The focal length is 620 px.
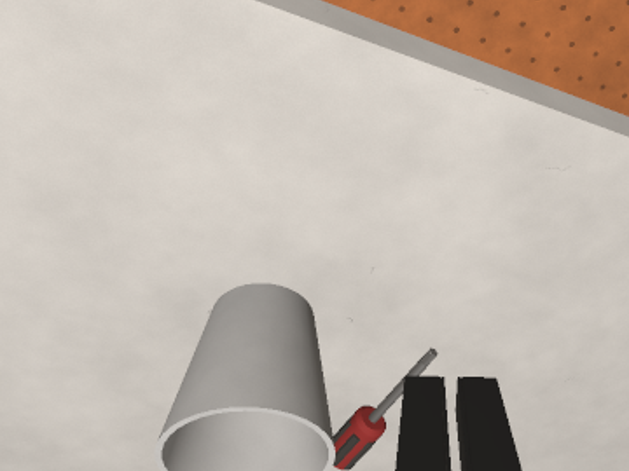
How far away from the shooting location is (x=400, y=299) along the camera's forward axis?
0.35 metres

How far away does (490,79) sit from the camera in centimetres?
26.6

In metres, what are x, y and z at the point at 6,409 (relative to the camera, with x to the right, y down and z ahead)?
(-0.185, 0.105, 0.417)

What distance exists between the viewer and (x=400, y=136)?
27.7 cm

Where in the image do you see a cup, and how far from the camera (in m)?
(250,374), 0.285 m

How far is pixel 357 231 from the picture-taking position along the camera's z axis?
0.32m

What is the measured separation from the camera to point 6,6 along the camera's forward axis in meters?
0.25

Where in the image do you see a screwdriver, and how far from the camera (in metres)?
(369, 423), 0.400 metres

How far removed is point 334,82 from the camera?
0.855 ft

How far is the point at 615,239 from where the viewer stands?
0.31 m

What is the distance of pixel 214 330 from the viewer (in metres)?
0.32
